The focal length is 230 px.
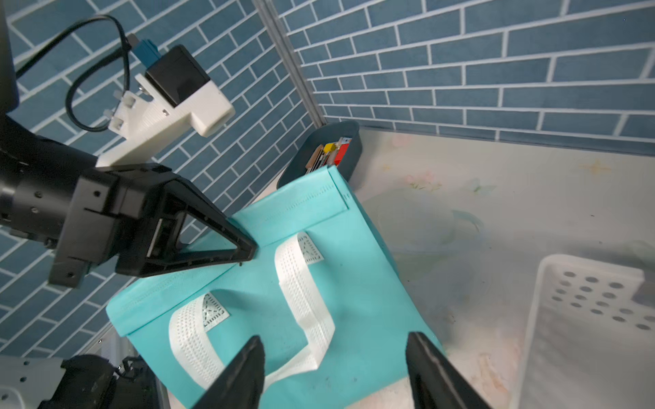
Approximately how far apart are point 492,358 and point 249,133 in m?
0.73

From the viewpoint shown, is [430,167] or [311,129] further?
[311,129]

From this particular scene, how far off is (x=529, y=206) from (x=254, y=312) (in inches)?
16.22

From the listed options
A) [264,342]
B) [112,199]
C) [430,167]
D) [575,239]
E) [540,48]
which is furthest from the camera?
[430,167]

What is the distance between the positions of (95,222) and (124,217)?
0.040ft

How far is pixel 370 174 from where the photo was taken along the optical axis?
0.55m

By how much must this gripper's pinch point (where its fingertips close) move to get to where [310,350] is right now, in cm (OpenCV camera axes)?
(-1.8, 5.9, 9.9)

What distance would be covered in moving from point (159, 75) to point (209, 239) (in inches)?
4.41

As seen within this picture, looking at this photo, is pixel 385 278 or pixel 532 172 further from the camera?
pixel 532 172

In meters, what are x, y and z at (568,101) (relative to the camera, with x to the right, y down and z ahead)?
(0.375, -0.163, 0.361)

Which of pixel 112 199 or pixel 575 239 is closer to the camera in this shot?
pixel 112 199

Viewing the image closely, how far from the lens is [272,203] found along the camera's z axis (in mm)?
189

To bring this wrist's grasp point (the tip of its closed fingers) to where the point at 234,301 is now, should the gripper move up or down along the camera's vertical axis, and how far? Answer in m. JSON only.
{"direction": "down", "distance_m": 0.024}

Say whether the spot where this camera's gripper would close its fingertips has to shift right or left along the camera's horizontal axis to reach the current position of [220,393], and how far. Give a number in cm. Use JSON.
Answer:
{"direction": "left", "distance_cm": 3.3}

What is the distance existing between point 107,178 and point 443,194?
452mm

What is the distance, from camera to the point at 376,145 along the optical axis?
0.61 metres

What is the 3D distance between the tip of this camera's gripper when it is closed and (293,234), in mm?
110

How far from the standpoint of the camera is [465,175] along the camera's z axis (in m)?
0.44

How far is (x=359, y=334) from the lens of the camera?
211 millimetres

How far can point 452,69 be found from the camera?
1.470 feet

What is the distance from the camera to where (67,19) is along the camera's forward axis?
42.8 centimetres

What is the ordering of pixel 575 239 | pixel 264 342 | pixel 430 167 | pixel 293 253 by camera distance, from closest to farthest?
pixel 293 253 < pixel 264 342 < pixel 575 239 < pixel 430 167

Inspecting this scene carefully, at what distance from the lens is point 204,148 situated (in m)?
0.64

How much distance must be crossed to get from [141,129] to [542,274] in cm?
35.9

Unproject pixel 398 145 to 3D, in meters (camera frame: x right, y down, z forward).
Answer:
(0.170, -0.156, 0.576)

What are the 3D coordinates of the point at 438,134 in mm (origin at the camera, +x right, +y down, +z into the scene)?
(267, -179, 568)

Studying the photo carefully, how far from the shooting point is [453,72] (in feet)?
1.48
